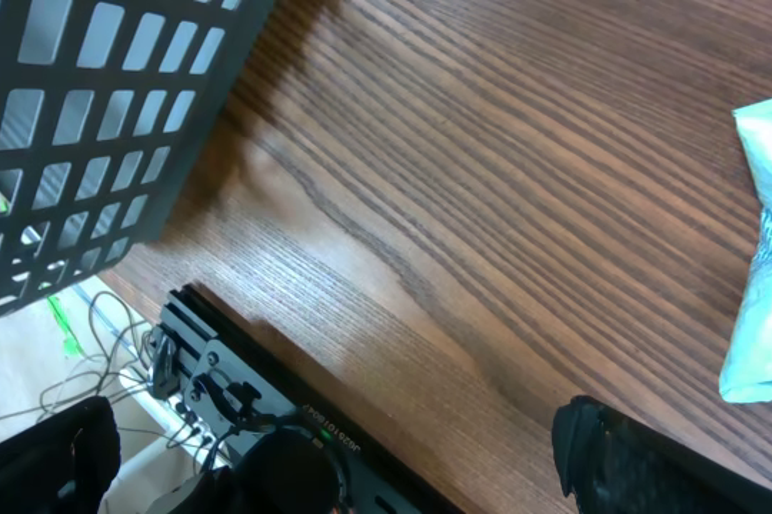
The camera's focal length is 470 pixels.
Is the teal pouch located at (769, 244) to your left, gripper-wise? nope
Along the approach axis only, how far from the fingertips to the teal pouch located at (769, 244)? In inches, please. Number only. 4.1
